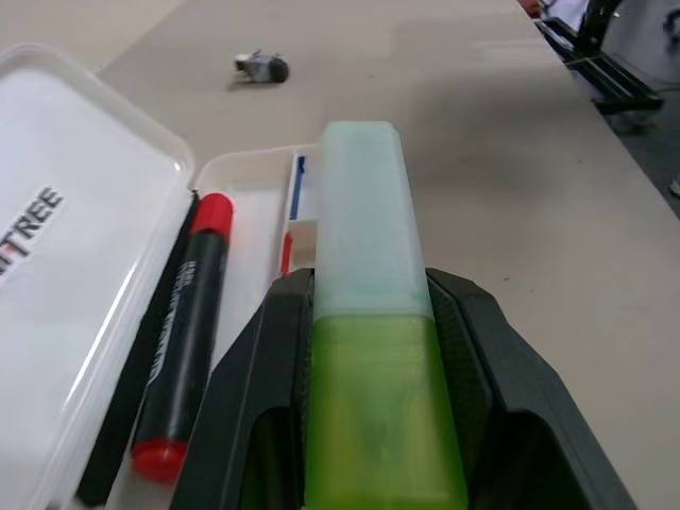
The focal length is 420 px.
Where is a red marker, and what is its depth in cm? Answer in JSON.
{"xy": [181, 371], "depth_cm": 14.8}
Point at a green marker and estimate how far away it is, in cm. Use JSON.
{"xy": [380, 440], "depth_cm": 6.7}
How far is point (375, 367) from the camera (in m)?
0.07
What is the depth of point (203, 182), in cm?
23.4
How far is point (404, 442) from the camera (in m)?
0.07
